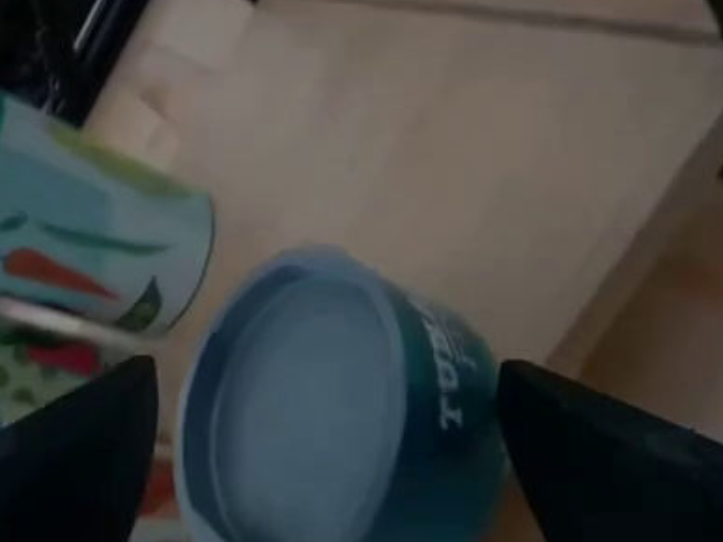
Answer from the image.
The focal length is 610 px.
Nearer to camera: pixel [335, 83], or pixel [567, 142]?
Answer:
pixel [567, 142]
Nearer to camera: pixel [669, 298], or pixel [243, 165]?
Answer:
pixel [669, 298]
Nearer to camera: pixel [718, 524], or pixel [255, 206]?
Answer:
pixel [718, 524]
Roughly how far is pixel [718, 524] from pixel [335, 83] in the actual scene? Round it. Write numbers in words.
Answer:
seventeen centimetres
